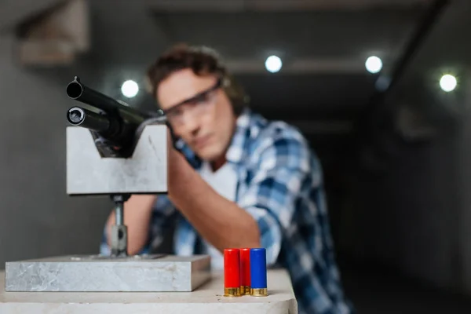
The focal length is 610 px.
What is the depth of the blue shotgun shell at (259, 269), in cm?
75.6
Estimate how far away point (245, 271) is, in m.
0.77
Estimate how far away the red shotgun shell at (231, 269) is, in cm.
75.3
